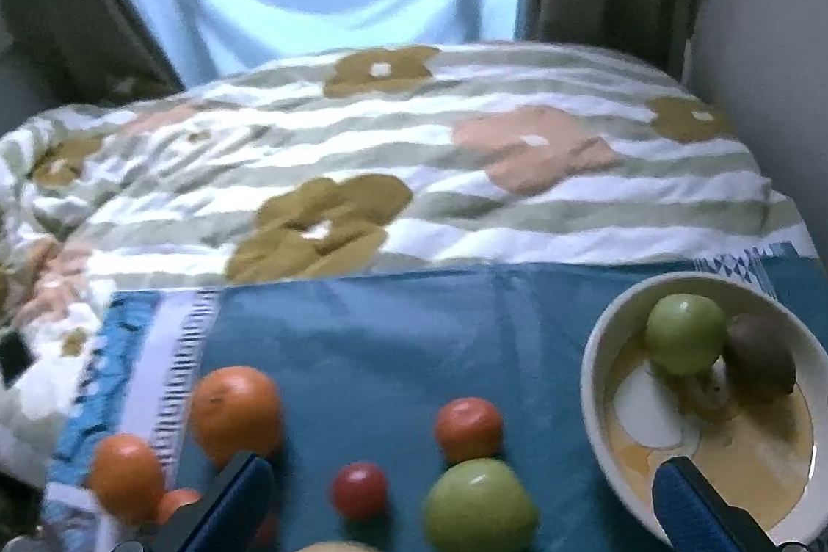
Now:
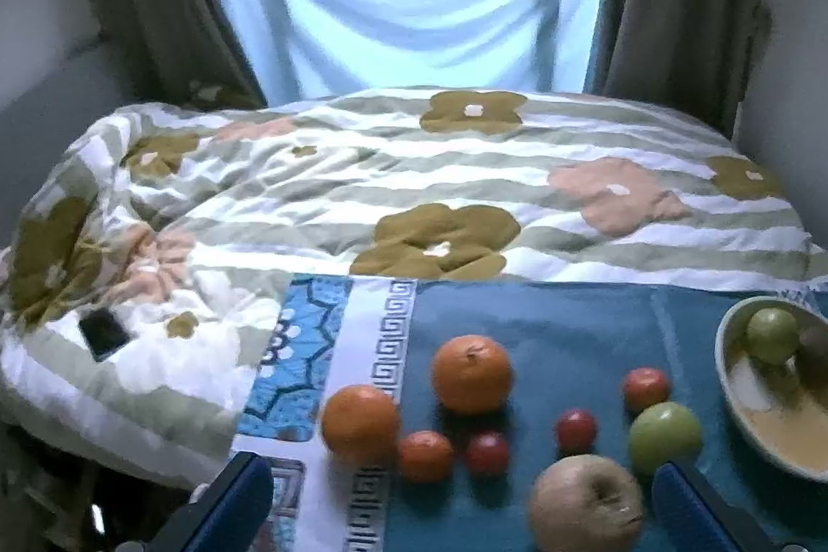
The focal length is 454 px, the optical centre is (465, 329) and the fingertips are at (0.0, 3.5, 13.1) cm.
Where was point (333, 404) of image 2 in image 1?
[95, 458]
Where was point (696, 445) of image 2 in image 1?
[525, 520]
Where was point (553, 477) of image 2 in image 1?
out of view
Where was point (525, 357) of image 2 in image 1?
[321, 382]
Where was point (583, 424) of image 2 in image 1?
[367, 486]
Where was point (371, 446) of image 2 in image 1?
[136, 505]
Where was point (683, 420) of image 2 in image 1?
[502, 487]
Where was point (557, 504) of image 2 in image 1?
out of view
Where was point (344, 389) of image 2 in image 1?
[107, 443]
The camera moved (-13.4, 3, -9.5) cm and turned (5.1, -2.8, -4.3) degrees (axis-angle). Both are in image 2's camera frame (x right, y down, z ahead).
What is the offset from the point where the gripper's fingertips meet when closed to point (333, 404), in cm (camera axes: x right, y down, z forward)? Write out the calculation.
Same point in image 1: (95, 458)
Lens distortion: too large to triangulate
Estimated depth ≈ 30.1 cm
Right of the camera ≈ -9.1 cm
Down from the camera ≈ 5.2 cm
From the fingertips = (right, down, depth) - fingertips = (-9.1, 5.2, 30.1) - (0.0, 3.5, 13.1) = (-9.1, 1.7, 17.0) cm
Between the fingers? no
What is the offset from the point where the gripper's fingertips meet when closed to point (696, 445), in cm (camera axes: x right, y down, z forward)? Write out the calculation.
Same point in image 1: (525, 520)
Lens distortion: too large to triangulate
Estimated depth ≈ 27.8 cm
Right of the camera ≈ 16.0 cm
Down from the camera ≈ 8.1 cm
From the fingertips = (right, down, depth) - fingertips = (16.0, 8.1, 27.8) - (0.0, 3.5, 13.1) = (16.0, 4.6, 14.7) cm
Between the fingers? no
